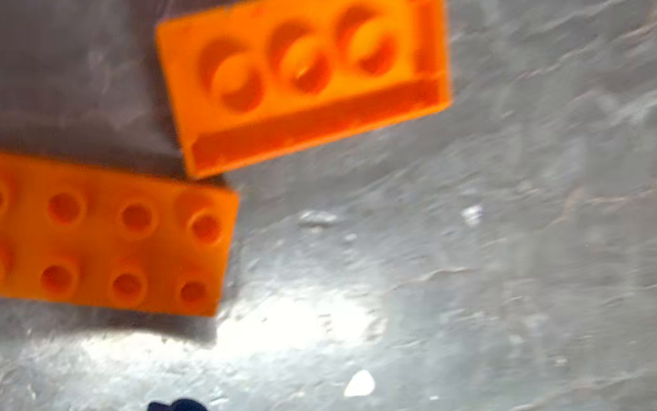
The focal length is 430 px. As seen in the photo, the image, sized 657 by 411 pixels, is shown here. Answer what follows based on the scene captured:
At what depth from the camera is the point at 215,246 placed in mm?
103

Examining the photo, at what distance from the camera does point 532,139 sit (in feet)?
0.481

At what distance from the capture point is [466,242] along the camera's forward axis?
14.7 centimetres

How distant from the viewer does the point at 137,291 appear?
3.79 inches

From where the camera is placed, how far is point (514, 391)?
6.77 inches

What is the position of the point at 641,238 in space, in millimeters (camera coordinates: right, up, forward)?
(96, -10, 174)

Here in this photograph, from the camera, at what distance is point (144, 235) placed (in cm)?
9.3

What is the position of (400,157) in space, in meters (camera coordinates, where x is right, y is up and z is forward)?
(0.018, 0.012, 0.131)

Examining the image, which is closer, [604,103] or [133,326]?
[133,326]

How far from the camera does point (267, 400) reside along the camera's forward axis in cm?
13.4

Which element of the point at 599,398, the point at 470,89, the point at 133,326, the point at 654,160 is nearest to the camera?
the point at 133,326

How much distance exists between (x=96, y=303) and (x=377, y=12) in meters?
0.091

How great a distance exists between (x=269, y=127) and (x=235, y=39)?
2.0 centimetres

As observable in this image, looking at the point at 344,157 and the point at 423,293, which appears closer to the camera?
the point at 344,157

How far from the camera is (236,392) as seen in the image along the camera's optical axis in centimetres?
12.9

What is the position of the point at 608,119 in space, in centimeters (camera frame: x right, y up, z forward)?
(7.8, 2.3, 15.5)

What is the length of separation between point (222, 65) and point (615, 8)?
0.114 meters

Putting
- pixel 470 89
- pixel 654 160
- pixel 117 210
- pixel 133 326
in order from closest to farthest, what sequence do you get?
pixel 117 210 → pixel 133 326 → pixel 470 89 → pixel 654 160

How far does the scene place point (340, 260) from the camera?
0.132m

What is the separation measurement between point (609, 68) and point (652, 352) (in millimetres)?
100

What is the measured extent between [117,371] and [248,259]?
0.048 meters

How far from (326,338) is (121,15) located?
0.333 feet
